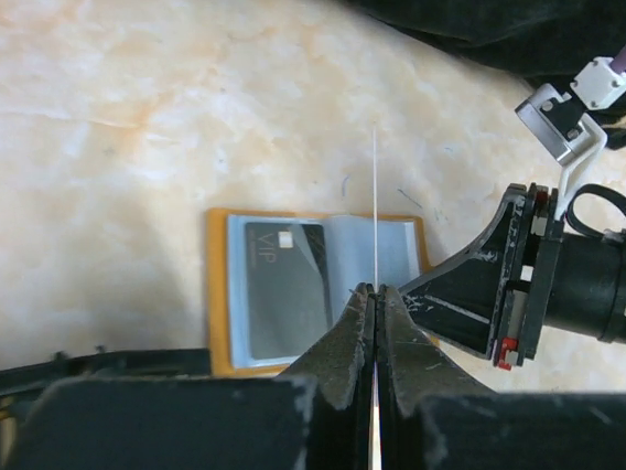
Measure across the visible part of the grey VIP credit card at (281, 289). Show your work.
Real size ≈ 5.4 cm
Edge pixels: (247, 291), (328, 287)
Size in the image = √((328 − 247)² + (291 − 287)²) = 81 px
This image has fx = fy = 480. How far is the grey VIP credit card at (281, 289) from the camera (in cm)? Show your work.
Depth = focal length × real size ÷ size in the image = 480 × 5.4 ÷ 81 = 32.0 cm
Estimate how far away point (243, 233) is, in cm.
30.8
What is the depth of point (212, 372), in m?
0.252
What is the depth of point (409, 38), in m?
0.429
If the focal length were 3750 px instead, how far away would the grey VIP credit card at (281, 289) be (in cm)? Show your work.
Depth = focal length × real size ÷ size in the image = 3750 × 5.4 ÷ 81 = 250.0 cm
